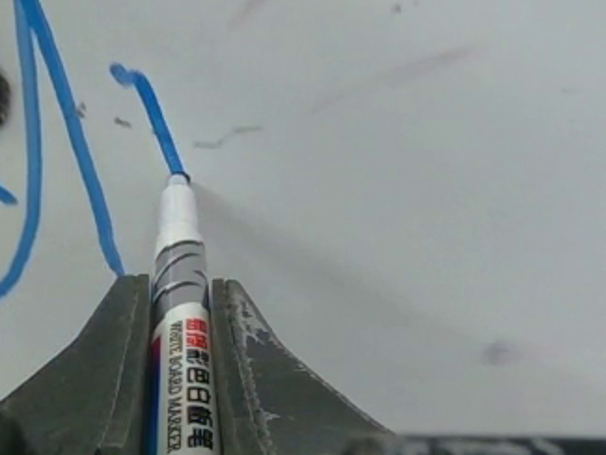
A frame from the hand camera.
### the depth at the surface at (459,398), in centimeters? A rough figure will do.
23 centimeters

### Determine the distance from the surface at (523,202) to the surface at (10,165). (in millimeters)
122 millimeters

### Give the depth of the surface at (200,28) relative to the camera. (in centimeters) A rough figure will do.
17 centimeters

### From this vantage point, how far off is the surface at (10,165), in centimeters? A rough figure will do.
17 centimeters

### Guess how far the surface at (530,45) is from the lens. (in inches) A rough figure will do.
7 inches

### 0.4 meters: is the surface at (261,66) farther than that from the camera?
no

